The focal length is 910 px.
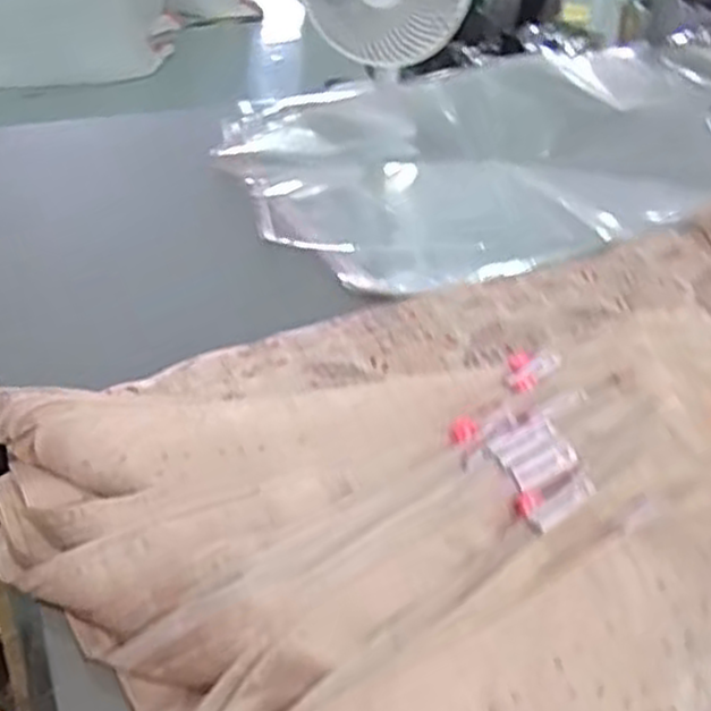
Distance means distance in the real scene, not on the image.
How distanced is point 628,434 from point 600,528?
75 millimetres

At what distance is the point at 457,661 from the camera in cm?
45.5

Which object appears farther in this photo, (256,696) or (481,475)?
(481,475)

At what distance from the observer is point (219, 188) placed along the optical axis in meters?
0.967

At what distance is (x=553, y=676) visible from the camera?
1.507 feet

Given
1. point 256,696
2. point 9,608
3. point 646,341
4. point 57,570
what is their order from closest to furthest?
point 256,696, point 57,570, point 646,341, point 9,608

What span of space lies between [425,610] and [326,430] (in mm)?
165

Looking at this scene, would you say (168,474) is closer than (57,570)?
No

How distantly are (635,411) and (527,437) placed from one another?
2.93 inches

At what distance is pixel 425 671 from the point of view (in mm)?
451

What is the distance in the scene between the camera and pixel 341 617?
0.457 meters

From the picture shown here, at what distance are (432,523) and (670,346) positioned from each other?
10.61 inches

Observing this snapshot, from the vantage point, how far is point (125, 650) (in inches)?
18.91

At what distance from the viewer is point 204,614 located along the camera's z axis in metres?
0.466

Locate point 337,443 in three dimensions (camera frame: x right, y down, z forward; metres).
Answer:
(-0.012, 0.056, 0.584)

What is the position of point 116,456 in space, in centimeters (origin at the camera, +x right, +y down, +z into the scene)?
(-15.0, 6.3, 57.2)

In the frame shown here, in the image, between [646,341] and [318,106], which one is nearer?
[646,341]

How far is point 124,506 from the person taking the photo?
1.771ft

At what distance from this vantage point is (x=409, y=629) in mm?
461

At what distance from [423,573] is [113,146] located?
646mm

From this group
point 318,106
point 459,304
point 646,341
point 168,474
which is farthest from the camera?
point 318,106

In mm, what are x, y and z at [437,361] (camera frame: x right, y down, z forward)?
(62, 4, 695)
